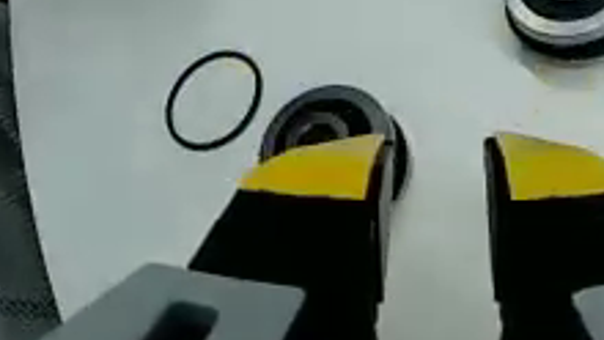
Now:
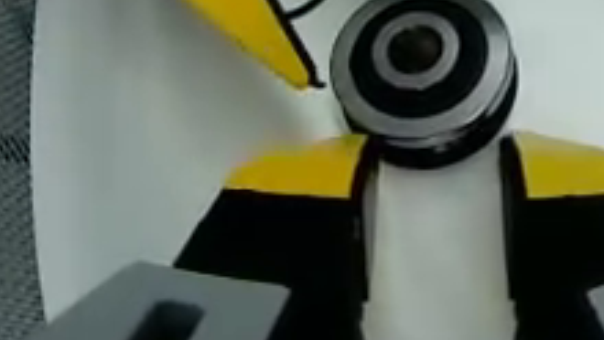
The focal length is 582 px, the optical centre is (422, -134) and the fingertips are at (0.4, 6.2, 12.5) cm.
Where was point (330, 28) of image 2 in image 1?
[255, 142]
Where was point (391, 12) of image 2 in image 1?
[294, 118]
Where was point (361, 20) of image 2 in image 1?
[274, 130]
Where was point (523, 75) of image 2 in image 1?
[411, 141]
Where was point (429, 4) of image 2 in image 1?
[321, 105]
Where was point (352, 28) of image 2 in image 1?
[269, 138]
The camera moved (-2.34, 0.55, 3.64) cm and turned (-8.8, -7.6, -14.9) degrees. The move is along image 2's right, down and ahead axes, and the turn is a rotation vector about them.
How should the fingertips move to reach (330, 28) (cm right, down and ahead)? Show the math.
Match in image 1: (255, 142)
Lens distortion: too large to triangulate
Depth ≈ 15.4 cm
Right of the camera ≈ -2.5 cm
Down from the camera ≈ 4.5 cm
From the fingertips = (right, down, depth) − fingertips = (-2.5, 4.5, 15.4) − (0.4, 6.2, 12.5) = (-2.9, -1.7, 2.9) cm
Between the fingers? no
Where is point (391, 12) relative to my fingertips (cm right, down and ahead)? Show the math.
Match in image 1: (294, 118)
Lens distortion: too large to triangulate
Depth ≈ 13.2 cm
Right of the camera = (x − centre x) × depth ÷ focal length = (391 − 422) × 13.2 ÷ 582 = -0.7 cm
Down from the camera = (y − centre y) × depth ÷ focal length = (12 − (-134)) × 13.2 ÷ 582 = 3.3 cm
From the fingertips = (right, down, depth) − fingertips = (-0.7, 3.3, 13.2) − (0.4, 6.2, 12.5) = (-1.1, -2.9, 0.7) cm
Between the fingers? no
